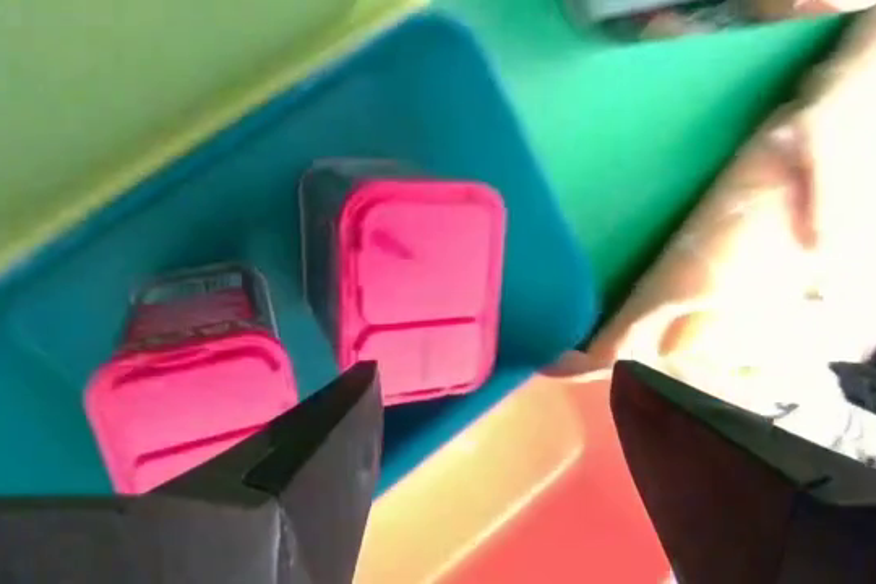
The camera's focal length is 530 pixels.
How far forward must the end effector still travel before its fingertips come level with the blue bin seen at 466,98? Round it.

9 centimetres.

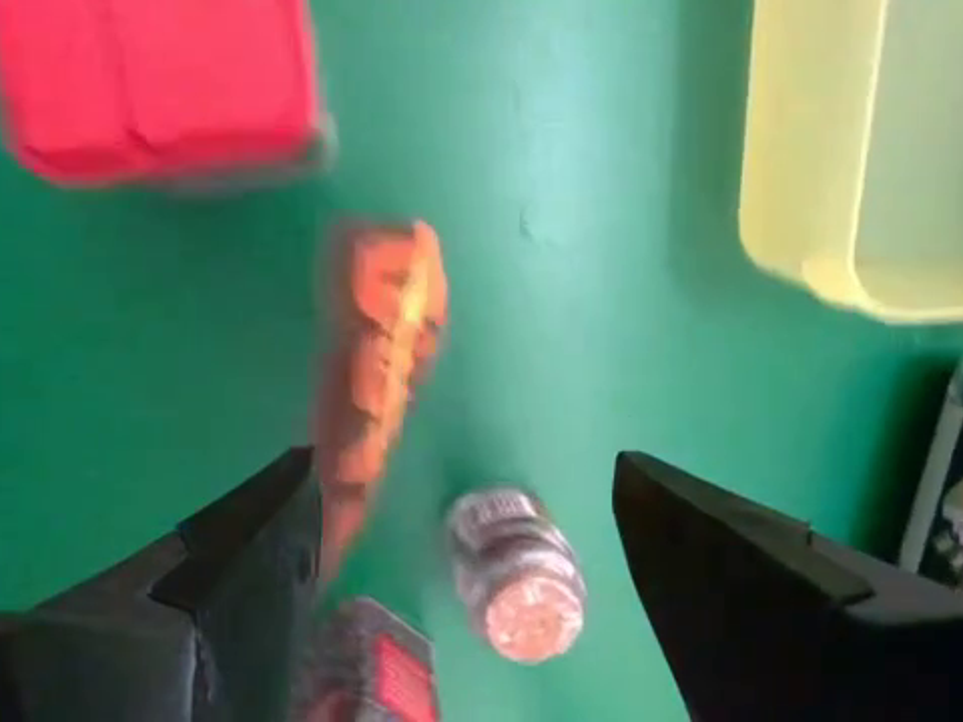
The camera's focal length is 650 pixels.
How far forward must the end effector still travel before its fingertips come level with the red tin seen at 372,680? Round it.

7 centimetres.

